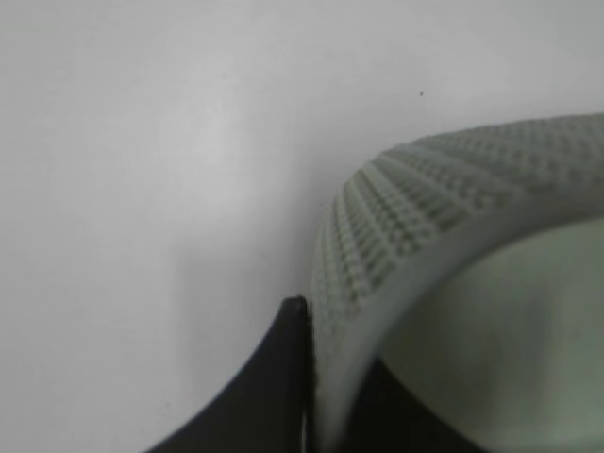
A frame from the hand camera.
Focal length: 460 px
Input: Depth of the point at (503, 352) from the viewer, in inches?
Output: In this image, the depth of the point at (503, 352) is roughly 7.3 in.
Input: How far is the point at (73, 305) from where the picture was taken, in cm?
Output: The camera is separated from the point at (73, 305) by 21.0 cm.
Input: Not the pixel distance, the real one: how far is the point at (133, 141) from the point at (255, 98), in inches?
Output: The real-world distance between the point at (133, 141) and the point at (255, 98) is approximately 2.2 in.
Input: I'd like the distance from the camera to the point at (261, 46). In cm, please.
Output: The point at (261, 46) has a depth from the camera of 19.8 cm.
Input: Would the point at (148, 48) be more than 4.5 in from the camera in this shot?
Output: yes
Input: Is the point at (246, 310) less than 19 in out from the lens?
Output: yes
